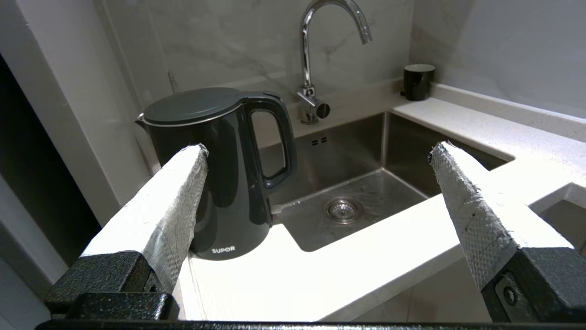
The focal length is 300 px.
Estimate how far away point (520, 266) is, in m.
0.068
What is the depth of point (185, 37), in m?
0.665
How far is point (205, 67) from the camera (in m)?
0.713
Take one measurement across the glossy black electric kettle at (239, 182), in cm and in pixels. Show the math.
Actual size ≈ 23.9 cm
Edge pixels: (199, 88), (264, 239)
Apparent size = √((264 - 199)² + (239 - 88)²) = 164 px
